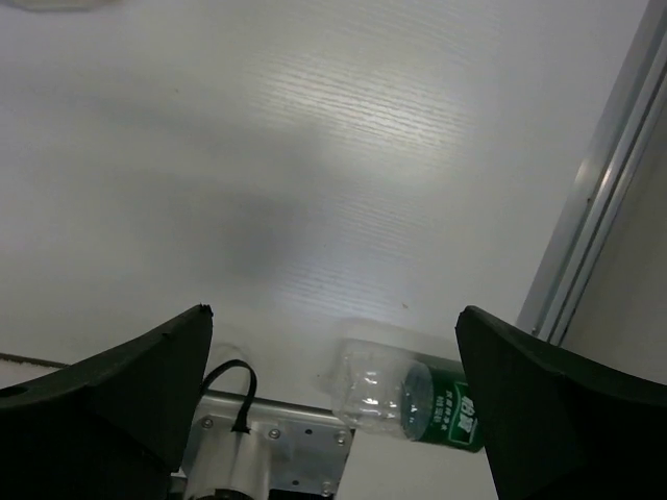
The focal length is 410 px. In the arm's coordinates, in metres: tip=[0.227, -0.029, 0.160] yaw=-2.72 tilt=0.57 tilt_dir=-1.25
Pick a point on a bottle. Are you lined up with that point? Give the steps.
Bottle: pixel (386, 393)
Spot straight below the gripper: (320, 216)
Offset right in the picture ≈ 0.058 m
Offset up in the picture ≈ -0.167 m
Picture right, in the arm's axes = (cos(yaw), sin(yaw)) = (cos(-2.72), sin(-2.72)) = (-0.912, -0.409)
Picture up, in the arm's axes = (-sin(yaw), cos(yaw)) = (0.409, -0.912)
Move = offset right · picture right + offset up · picture up = 0.058 · (-0.912, -0.409) + (-0.167) · (0.409, -0.912) = (-0.121, 0.129) m
New position = tip + move = (0.227, -0.029) + (-0.121, 0.129) = (0.106, 0.100) m
Length of the move = √((-0.121)² + 0.129²) = 0.177 m
Lined up (within 0.02 m)? 0.177 ≥ 0.02, so no
